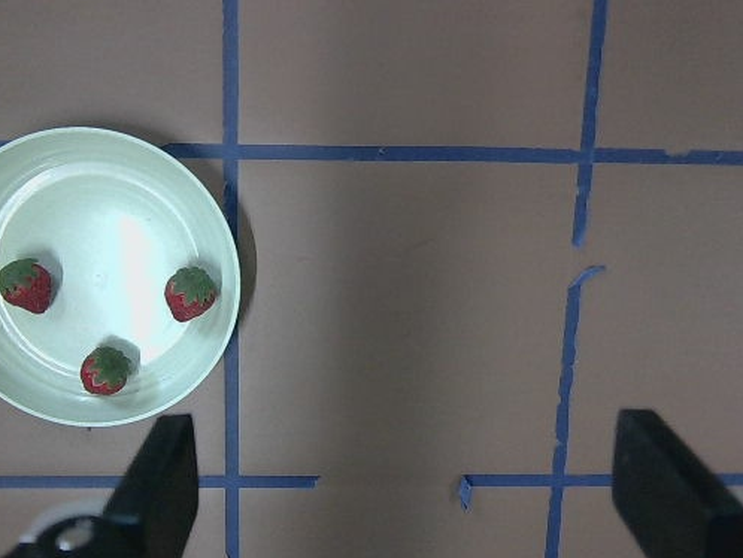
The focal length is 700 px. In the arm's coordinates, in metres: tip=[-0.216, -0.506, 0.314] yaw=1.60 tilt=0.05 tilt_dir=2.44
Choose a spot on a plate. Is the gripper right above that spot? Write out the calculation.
Plate: at (90, 190)
Spot straight below the gripper: (364, 238)
Offset right in the image ~ -0.181 m
Offset up in the image ~ 0.037 m
Image right, in the arm's axes = (cos(yaw), sin(yaw)) = (cos(1.60), sin(1.60)) = (-0.029, 1.000)
Image up, in the arm's axes = (-sin(yaw), cos(yaw)) = (-1.000, -0.029)
Move = offset right * image right + offset up * image up = -0.181 * (-0.029, 1.000) + 0.037 * (-1.000, -0.029) = (-0.032, -0.182) m
Target = tip + move = (-0.216, -0.506) + (-0.032, -0.182) = (-0.248, -0.688) m
Distance to move = sqrt((-0.032)**2 + (-0.182)**2) = 0.185 m
Lined up (within 0.02 m)? 0.185 >= 0.02, so no
